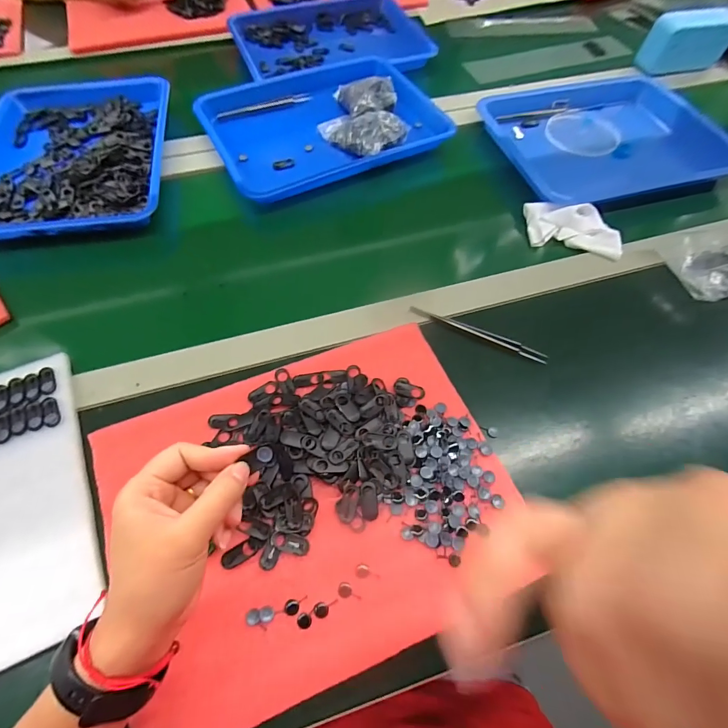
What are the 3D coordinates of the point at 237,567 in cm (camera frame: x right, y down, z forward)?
(-10.4, 16.7, 29.1)

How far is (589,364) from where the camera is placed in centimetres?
47.5

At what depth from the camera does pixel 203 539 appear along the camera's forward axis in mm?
206

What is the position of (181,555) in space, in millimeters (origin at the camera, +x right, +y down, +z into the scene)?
(-101, 106, 196)

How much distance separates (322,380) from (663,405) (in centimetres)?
36.8

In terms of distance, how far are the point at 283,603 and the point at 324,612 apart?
0.108 ft

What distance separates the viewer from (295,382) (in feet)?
1.222

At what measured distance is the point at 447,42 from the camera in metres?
0.796

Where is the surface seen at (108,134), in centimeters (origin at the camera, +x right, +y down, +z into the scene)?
(-38.3, -34.1, 56.6)

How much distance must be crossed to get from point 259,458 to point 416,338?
0.223 m

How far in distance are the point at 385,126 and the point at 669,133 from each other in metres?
0.484

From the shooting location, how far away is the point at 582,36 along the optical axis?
839mm

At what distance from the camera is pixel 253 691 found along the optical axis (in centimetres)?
25.0

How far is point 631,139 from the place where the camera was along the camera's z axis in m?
0.651

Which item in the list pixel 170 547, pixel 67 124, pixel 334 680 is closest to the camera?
pixel 170 547

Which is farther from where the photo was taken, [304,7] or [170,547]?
[304,7]

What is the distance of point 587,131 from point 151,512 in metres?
0.788

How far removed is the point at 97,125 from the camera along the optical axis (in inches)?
22.88

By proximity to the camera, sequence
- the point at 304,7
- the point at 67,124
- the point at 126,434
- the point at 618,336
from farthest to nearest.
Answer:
the point at 304,7
the point at 67,124
the point at 618,336
the point at 126,434

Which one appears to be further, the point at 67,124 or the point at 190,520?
the point at 67,124

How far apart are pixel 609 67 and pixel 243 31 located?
0.710m

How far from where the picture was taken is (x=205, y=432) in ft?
1.112

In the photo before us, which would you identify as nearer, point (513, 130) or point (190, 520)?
point (190, 520)
